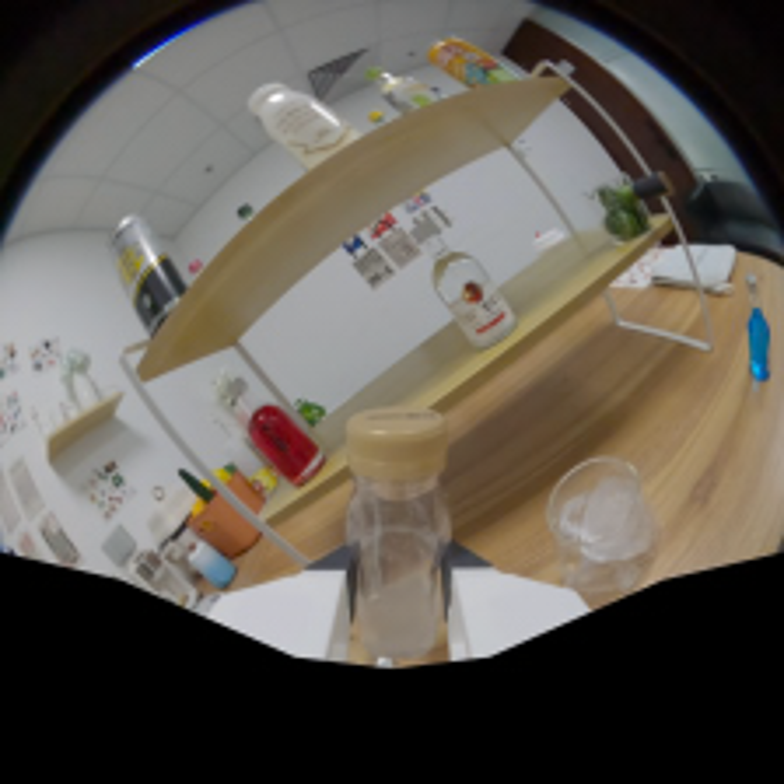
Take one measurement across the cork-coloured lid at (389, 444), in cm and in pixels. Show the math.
Actual size ≈ 3.1 cm
Edges: (348, 444), (446, 444)
Apparent size = 446 - 348 = 98 px
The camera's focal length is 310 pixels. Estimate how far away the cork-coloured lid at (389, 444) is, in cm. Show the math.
Distance = focal length × actual size / apparent size = 310 × 3.1 / 98 = 9.8 cm
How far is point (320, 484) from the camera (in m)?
0.21
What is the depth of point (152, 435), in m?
0.89
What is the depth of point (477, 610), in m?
0.07
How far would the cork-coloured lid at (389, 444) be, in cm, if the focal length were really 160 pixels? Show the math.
Distance = focal length × actual size / apparent size = 160 × 3.1 / 98 = 5.1 cm
